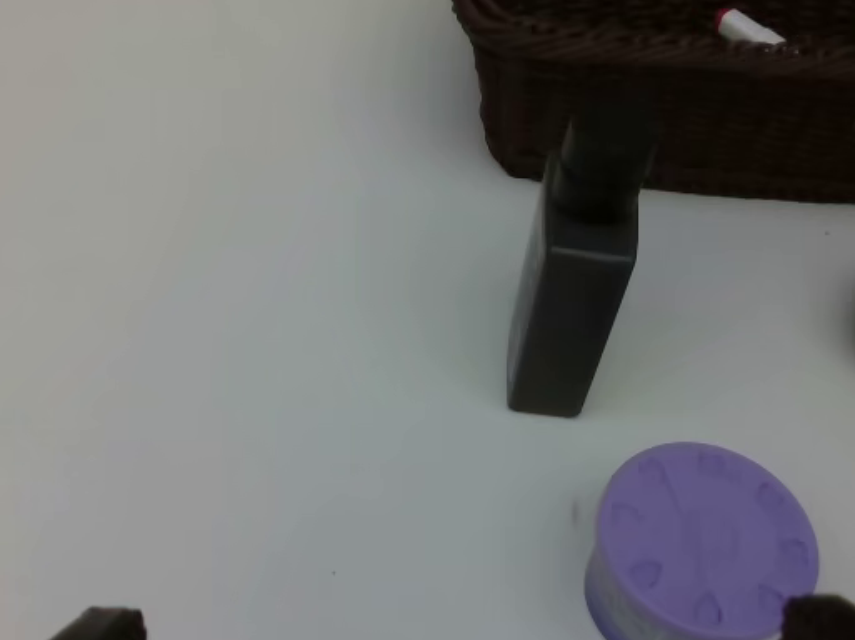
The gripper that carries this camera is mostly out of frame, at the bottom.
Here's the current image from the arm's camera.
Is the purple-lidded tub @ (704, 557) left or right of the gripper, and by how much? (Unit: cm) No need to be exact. Best guess: 9 cm to the right.
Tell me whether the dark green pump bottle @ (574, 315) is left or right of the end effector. Easy: right.
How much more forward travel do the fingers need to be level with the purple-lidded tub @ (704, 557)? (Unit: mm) The purple-lidded tub @ (704, 557) is 193 mm ahead.
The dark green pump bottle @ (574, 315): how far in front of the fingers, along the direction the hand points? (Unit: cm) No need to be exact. 26 cm ahead.
